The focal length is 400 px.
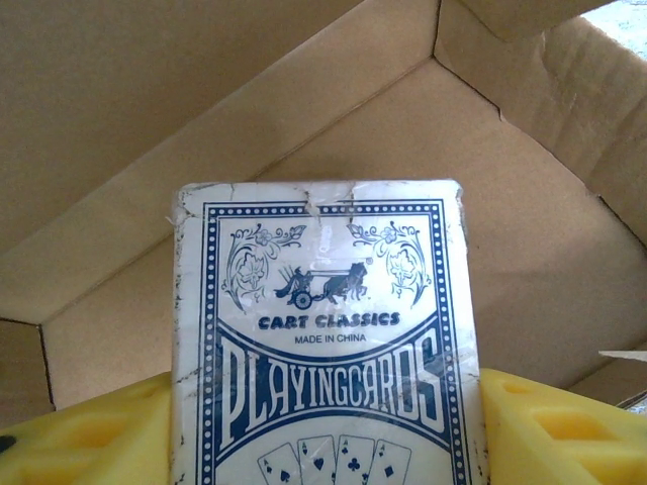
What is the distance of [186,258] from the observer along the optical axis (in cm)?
8.1

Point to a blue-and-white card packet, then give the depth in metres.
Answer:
(324, 344), 0.078 metres

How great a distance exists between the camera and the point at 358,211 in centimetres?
8.5

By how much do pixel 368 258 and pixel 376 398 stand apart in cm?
2.8

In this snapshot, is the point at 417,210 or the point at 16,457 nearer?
the point at 16,457

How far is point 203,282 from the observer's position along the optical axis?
80mm

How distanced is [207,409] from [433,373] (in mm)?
44

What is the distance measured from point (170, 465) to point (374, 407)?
1.55 inches

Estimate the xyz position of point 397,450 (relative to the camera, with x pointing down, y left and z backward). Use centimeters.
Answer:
(3.9, -1.4, -7.4)

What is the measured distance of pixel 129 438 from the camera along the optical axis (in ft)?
0.215

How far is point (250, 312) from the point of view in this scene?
0.261 ft

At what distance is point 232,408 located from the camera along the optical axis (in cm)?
7.5

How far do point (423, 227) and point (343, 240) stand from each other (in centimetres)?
1.8

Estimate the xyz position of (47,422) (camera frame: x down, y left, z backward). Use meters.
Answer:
(0.032, 0.050, -0.070)

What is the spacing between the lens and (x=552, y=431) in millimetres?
69

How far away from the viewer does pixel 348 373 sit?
0.077 meters
